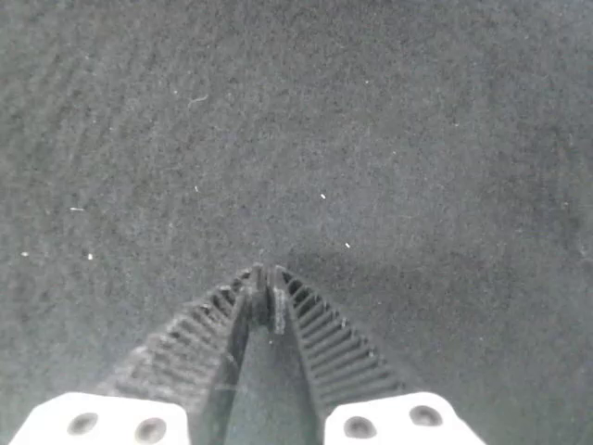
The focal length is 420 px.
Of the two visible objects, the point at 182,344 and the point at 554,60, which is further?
the point at 554,60

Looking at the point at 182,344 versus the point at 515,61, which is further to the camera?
the point at 515,61

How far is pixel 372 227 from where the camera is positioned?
139mm

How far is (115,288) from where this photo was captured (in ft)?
0.433

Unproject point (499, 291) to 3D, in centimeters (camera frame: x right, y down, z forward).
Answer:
(7.0, 2.5, 14.1)

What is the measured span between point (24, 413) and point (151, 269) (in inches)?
2.28

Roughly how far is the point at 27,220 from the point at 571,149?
0.181 m

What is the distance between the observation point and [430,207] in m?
0.141

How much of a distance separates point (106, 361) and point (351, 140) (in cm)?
10.5

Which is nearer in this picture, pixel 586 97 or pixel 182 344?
pixel 182 344

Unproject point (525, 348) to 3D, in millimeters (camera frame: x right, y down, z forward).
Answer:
(78, 44, 141)

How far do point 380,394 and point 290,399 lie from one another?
0.058 m

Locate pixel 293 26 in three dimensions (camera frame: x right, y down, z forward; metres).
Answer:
(0.001, -0.063, 0.140)

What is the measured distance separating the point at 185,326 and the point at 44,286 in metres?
0.059

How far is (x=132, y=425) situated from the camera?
72 millimetres

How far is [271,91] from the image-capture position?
0.138 m

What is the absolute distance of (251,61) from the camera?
0.138m

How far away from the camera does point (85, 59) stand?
13.4 cm

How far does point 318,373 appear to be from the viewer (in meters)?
0.090

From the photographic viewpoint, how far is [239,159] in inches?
5.36
